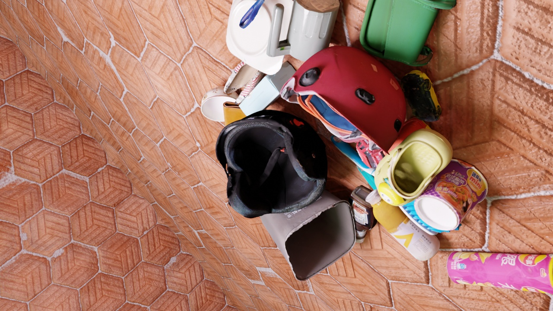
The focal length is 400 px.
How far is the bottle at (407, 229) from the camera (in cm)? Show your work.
Opposite edges: (369, 193), (434, 255)
Physical span ≈ 20.1 cm
Span in the image = √((434 - 369)² + (255 - 193)²) = 90 px
Distance from the camera = focal length · physical span / span in the image = 400 · 20.1 / 90 = 89.3 cm
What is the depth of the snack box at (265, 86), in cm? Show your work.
Opposite edges: (291, 64), (245, 115)
Physical span ≈ 16.0 cm
Span in the image = √((291 - 245)² + (115 - 64)²) = 69 px
Distance from the camera = focal length · physical span / span in the image = 400 · 16.0 / 69 = 92.8 cm
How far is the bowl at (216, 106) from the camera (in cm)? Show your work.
Opposite edges: (223, 86), (206, 117)
Physical span ≈ 9.8 cm
Span in the image = √((223 - 206)² + (117 - 86)²) = 35 px
Distance from the camera = focal length · physical span / span in the image = 400 · 9.8 / 35 = 112.0 cm
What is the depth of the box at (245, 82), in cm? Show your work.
Opposite edges: (260, 71), (235, 102)
Physical span ≈ 9.8 cm
Span in the image = √((260 - 235)² + (102 - 71)²) = 40 px
Distance from the camera = focal length · physical span / span in the image = 400 · 9.8 / 40 = 98.0 cm
